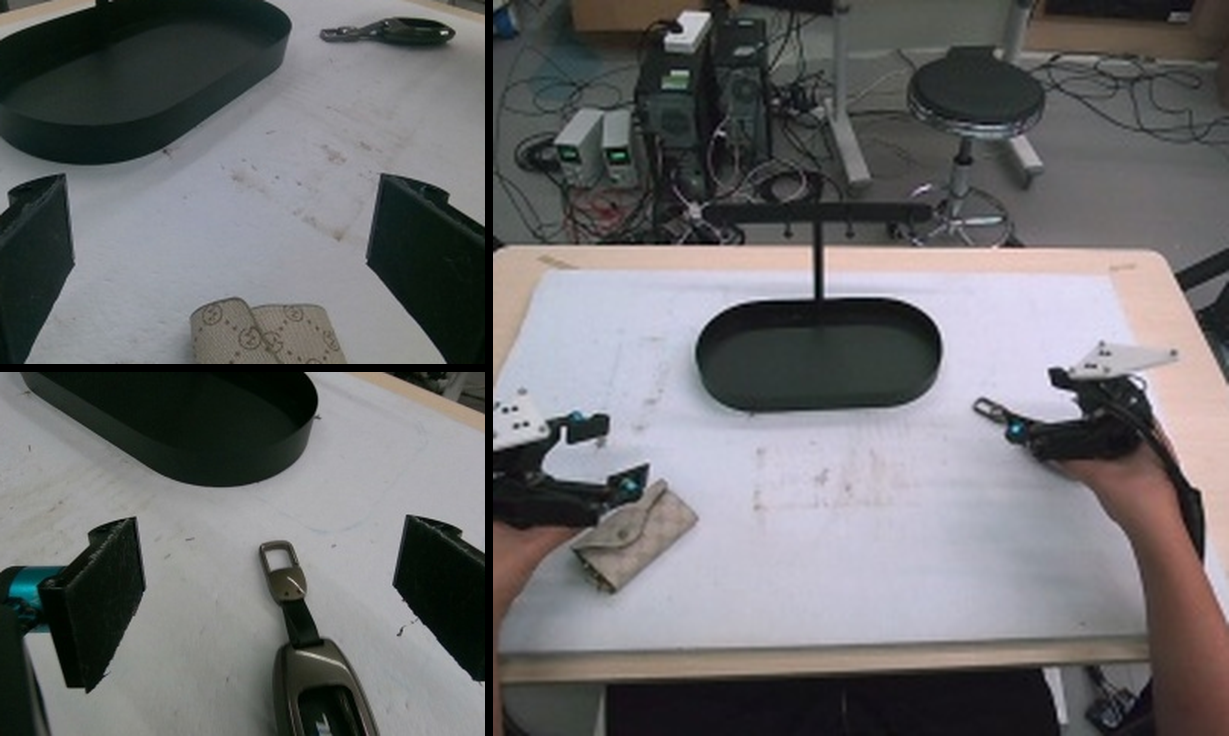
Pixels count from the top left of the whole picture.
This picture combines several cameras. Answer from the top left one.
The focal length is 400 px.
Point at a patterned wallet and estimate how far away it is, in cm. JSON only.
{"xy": [272, 359], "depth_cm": 14.1}
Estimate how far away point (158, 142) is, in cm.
26.6
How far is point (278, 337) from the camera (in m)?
0.154
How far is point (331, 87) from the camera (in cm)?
36.2
